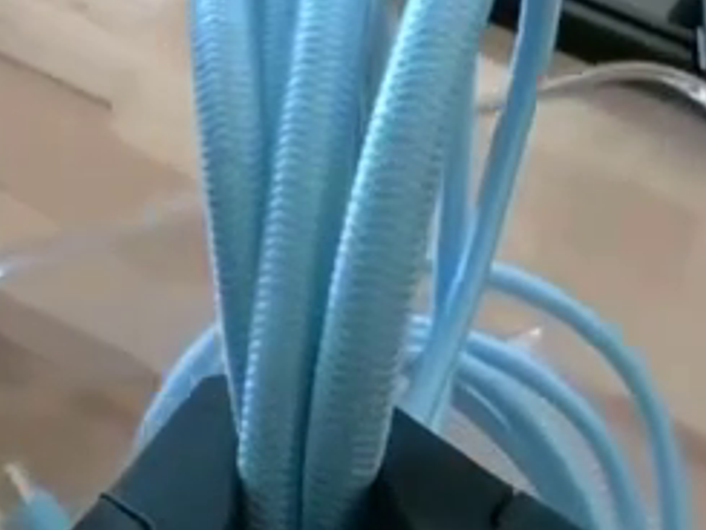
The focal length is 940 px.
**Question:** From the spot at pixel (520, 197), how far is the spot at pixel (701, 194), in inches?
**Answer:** 2.9 in

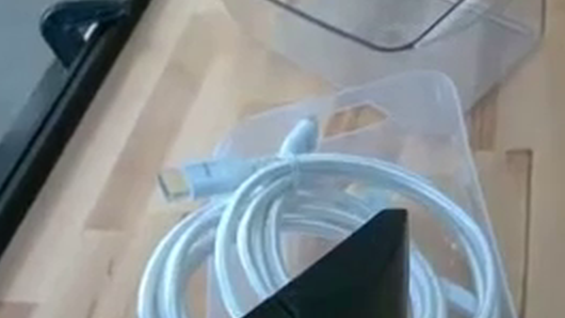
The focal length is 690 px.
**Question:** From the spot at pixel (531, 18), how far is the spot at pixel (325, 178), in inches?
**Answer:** 8.5 in

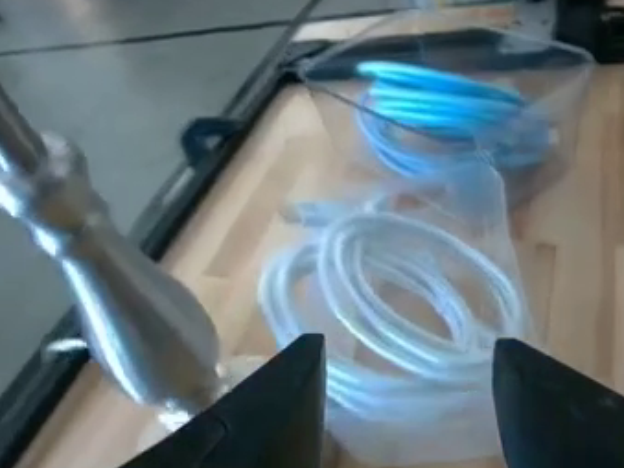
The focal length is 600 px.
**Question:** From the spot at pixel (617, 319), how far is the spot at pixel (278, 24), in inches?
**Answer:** 129.4 in

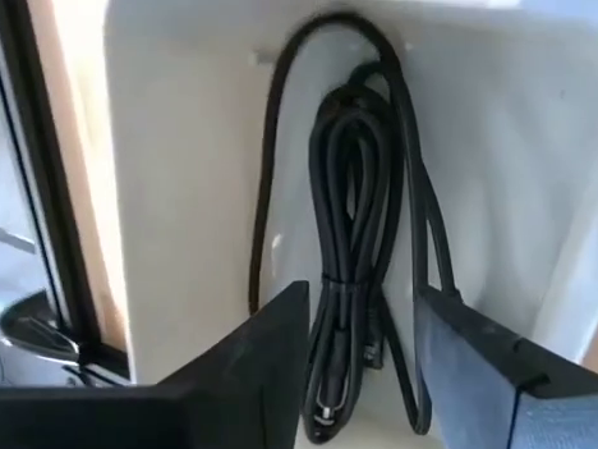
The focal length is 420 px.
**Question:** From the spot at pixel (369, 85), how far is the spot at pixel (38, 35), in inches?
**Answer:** 8.4 in

